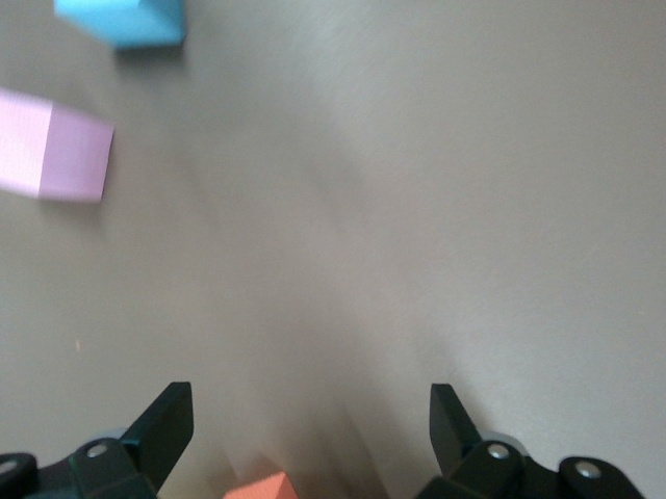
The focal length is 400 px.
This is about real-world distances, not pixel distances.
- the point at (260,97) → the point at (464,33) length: 161mm
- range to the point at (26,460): 99mm
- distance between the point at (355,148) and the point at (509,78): 124mm
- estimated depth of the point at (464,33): 297mm
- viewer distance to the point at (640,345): 308mm
